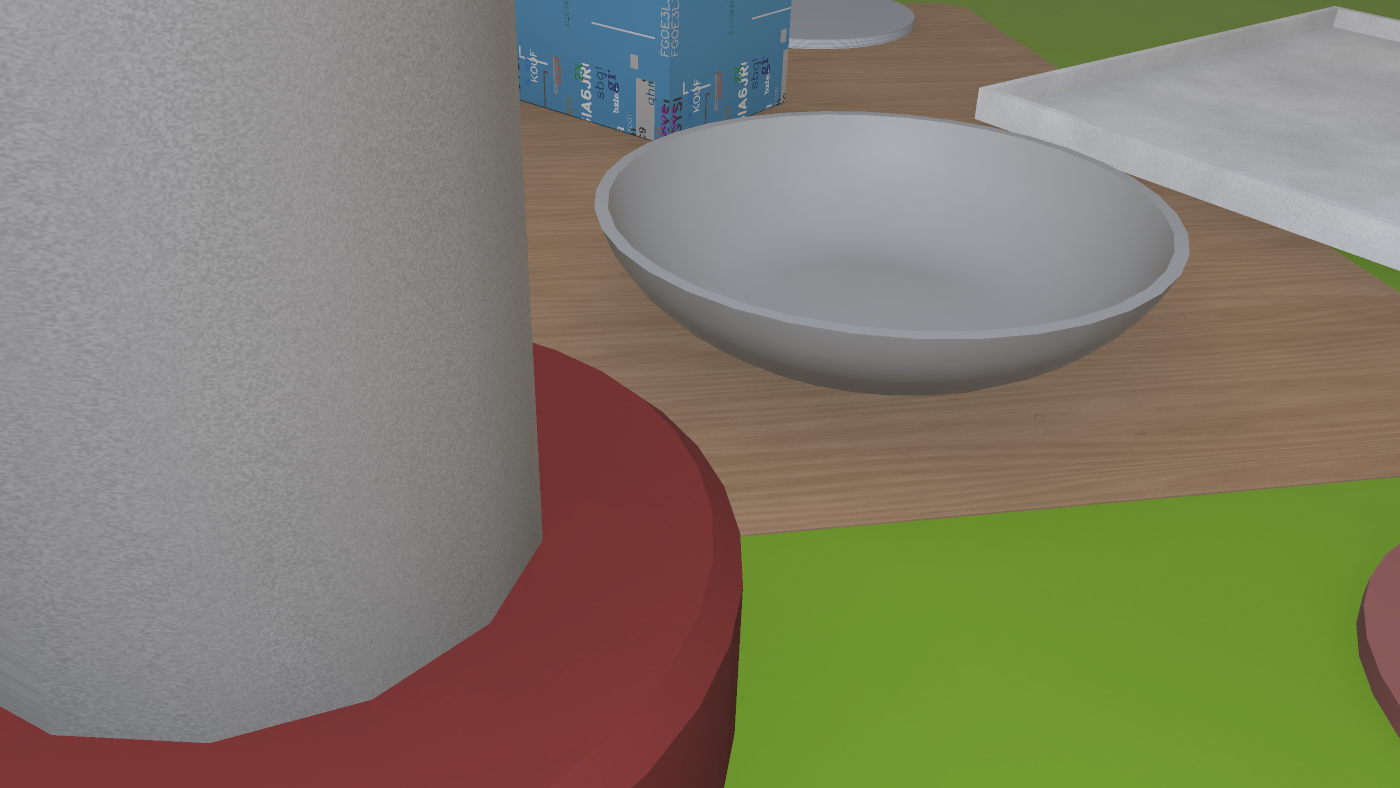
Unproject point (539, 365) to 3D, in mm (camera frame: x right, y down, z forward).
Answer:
(-26, -5, 196)

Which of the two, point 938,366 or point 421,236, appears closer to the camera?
point 421,236

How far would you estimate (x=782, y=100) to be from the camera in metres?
0.432

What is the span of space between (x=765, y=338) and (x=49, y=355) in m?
0.141

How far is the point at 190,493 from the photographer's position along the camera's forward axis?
11.1 cm

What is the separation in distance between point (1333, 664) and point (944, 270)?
0.464 feet

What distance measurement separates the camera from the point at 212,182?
9.8 centimetres

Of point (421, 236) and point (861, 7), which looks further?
point (861, 7)

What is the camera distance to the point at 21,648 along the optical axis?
0.393ft

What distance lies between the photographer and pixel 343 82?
0.101 m

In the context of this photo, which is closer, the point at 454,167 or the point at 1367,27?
the point at 454,167

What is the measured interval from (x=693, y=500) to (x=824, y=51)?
37.0cm

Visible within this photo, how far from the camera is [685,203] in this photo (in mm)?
304

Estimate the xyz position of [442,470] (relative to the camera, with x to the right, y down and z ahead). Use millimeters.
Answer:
(-27, 8, 127)

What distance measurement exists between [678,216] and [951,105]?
0.179 meters

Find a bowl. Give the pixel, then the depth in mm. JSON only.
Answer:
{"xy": [889, 247], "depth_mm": 315}

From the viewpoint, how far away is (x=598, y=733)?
0.128m

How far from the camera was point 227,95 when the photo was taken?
0.096 metres
